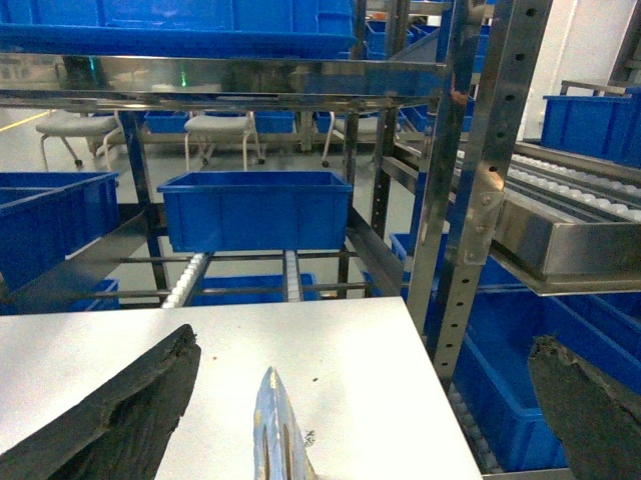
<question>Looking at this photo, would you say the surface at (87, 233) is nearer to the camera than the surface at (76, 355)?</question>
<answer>No.</answer>
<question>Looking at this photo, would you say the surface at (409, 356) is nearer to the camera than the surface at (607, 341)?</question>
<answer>Yes.</answer>
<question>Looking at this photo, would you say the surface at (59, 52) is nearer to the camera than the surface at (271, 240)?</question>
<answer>Yes.</answer>
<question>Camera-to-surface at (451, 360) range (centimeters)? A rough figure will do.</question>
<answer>The surface at (451, 360) sits about 76cm away.</answer>
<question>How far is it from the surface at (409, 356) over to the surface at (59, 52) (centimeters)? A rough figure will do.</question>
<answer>The distance is about 55cm.</answer>
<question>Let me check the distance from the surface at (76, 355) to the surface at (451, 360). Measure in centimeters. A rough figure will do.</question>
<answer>That's roughly 62cm.</answer>
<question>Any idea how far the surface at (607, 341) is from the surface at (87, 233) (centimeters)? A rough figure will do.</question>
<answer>My estimate is 133cm.</answer>
